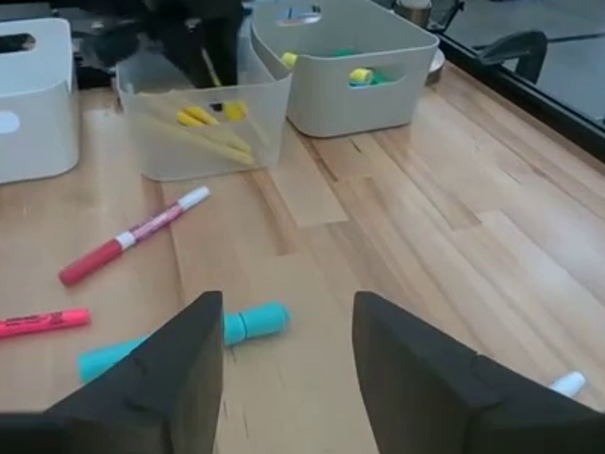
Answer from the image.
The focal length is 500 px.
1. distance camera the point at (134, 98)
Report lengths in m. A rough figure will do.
roughly 0.36 m
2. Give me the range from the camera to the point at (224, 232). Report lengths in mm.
roughly 364 mm
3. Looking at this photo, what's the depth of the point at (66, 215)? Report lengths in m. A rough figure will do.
roughly 0.37 m
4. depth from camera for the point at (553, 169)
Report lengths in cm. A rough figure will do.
roughly 46 cm
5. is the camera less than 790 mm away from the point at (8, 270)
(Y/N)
Y
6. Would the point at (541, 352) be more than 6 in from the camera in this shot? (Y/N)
Y
